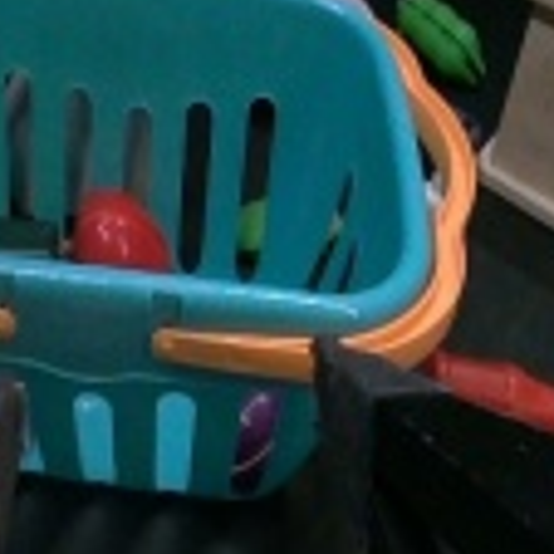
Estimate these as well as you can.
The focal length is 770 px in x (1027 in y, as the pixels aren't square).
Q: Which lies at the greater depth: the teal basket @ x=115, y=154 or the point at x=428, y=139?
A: the teal basket @ x=115, y=154
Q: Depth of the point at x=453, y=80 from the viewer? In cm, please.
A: 59.3 cm
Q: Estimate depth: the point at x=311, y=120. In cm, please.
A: 38.0 cm
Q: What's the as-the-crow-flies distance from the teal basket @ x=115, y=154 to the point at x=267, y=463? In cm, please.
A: 15.7 cm
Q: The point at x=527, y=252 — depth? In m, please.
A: 0.488 m
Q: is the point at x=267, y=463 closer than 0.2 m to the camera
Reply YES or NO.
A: NO
